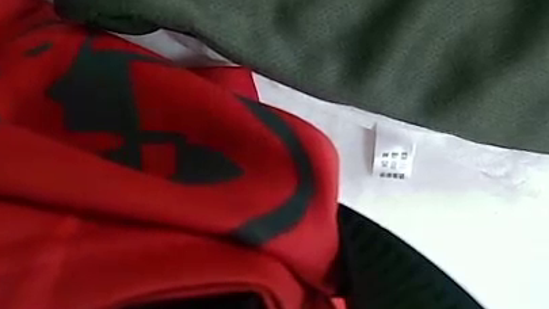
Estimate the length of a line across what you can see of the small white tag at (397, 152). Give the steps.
Physical size ~ 1.3 cm
Edge pixels: (374, 151), (413, 154)
Apparent size = sqrt((413 - 374)**2 + (154 - 151)**2) = 39 px
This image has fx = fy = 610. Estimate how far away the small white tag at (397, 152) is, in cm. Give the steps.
Distance from the camera = focal length * physical size / apparent size = 610 * 1.3 / 39 = 20.3 cm
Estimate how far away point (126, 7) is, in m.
0.146
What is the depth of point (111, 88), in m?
0.142
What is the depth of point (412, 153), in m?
0.207
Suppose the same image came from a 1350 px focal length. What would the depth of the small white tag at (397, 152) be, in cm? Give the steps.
Distance from the camera = focal length * physical size / apparent size = 1350 * 1.3 / 39 = 45.0 cm
